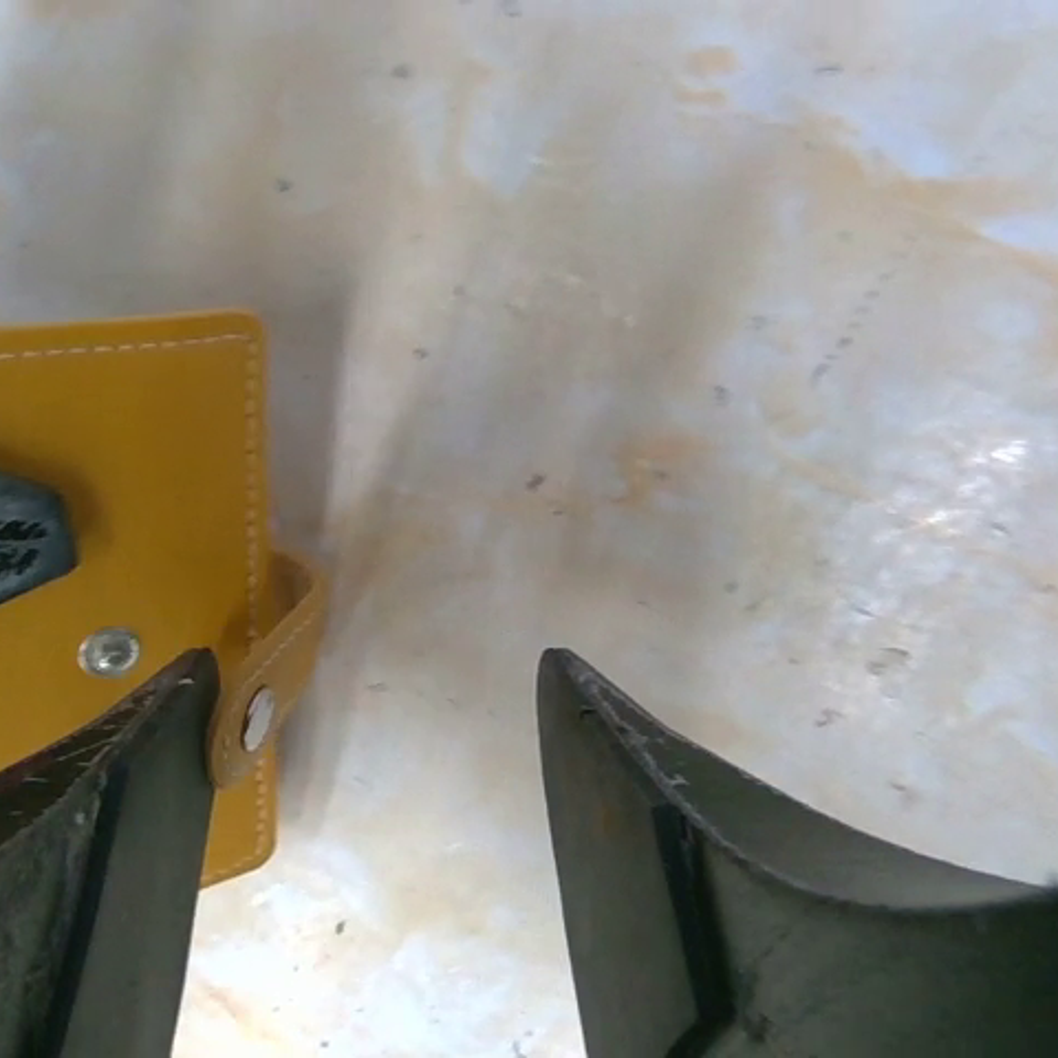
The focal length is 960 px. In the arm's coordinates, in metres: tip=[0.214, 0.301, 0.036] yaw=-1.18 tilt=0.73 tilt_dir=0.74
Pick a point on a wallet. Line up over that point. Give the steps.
Wallet: at (109, 408)
Going straight down, the gripper lands at: (417, 627)
Error right in the image ~ -0.031 m
Error up in the image ~ 0.041 m
Image right, in the arm's axes = (cos(yaw), sin(yaw)) = (cos(-1.18), sin(-1.18)) = (0.381, -0.925)
Image up, in the arm's axes = (-sin(yaw), cos(yaw)) = (0.925, 0.381)
Move = error right * image right + error up * image up = -0.031 * (0.381, -0.925) + 0.041 * (0.925, 0.381) = (0.026, 0.044) m
Goal = tip + move = (0.214, 0.301) + (0.026, 0.044) = (0.240, 0.345) m
Distance to move = sqrt(0.026**2 + 0.044**2) = 0.051 m
Lined up already (within 0.02 m)? 0.051 >= 0.02, so no
